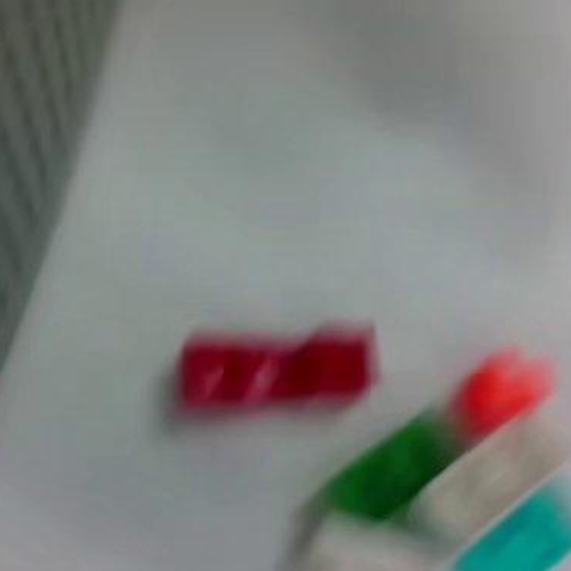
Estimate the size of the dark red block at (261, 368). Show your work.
True size ≈ 5.4 cm
Opposite edges: (179, 372), (376, 363)
Apparent size = √((376 − 179)² + (372 − 363)²) = 197 px
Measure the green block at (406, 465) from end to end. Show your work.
True size ≈ 3.6 cm
Opposite edges: (343, 513), (450, 433)
Apparent size = √((450 − 343)² + (513 − 433)²) = 134 px
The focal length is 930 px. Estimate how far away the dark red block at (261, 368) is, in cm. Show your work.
Depth = focal length × true size ÷ apparent size = 930 × 5.4 ÷ 197 = 25.5 cm
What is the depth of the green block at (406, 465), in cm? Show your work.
Depth = focal length × true size ÷ apparent size = 930 × 3.6 ÷ 134 = 25.0 cm
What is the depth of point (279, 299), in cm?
26.2
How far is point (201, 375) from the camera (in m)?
0.248
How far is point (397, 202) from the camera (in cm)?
27.0
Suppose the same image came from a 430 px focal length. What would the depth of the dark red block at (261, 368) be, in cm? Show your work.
Depth = focal length × true size ÷ apparent size = 430 × 5.4 ÷ 197 = 11.8 cm
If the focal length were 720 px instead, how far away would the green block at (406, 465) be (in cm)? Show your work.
Depth = focal length × true size ÷ apparent size = 720 × 3.6 ÷ 134 = 19.3 cm
